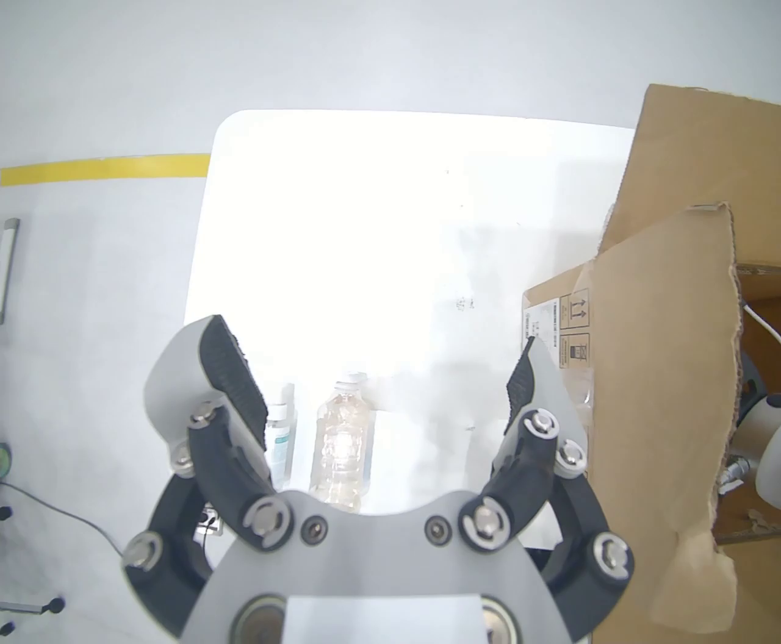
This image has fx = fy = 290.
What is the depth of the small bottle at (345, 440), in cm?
37.0
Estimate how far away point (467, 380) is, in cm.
39.2
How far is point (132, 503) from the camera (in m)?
1.05
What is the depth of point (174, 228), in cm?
111.9
